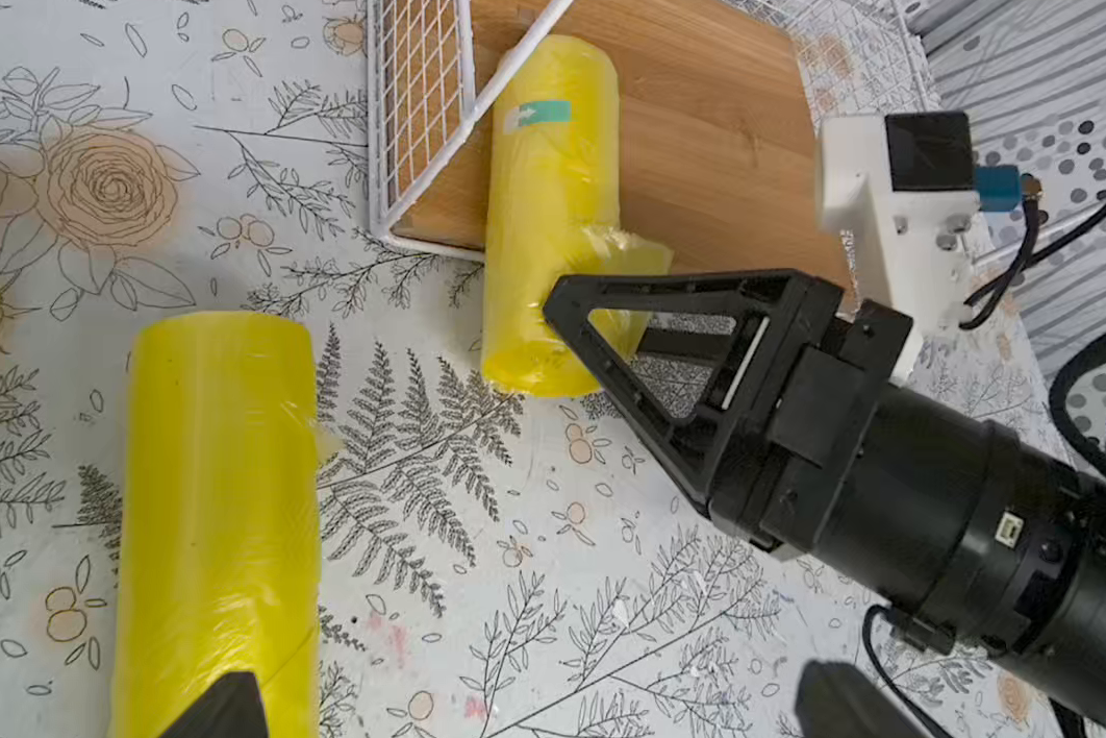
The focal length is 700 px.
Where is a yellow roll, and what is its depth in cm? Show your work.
Pixel: (218, 572)
Edges: (119, 606), (317, 605)
Size in the image = sqrt((317 - 119)**2 + (606 - 605)**2) = 198 px
Real size ~ 4.8 cm
Depth = focal length * real size / size in the image = 700 * 4.8 / 198 = 17.0 cm
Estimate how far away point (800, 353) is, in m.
0.189
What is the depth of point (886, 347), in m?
0.179
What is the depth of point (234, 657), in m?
0.170
